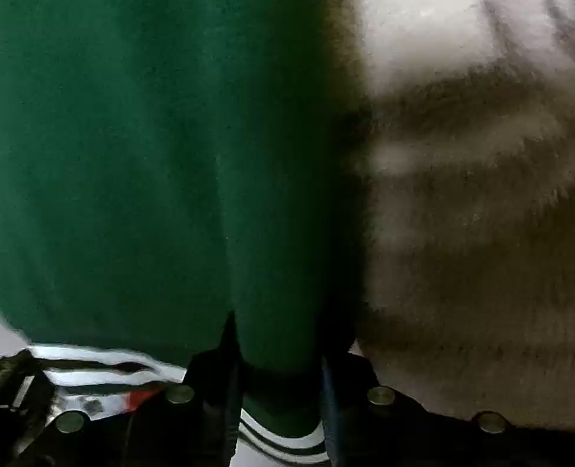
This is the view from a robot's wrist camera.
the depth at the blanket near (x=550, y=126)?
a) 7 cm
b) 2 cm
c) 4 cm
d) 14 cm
a
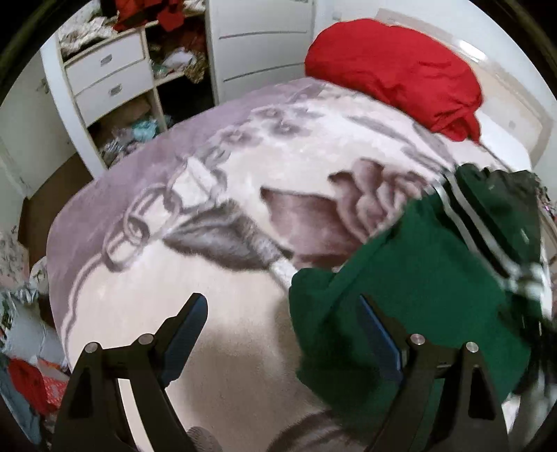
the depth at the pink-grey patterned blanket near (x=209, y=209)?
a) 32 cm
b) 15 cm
a
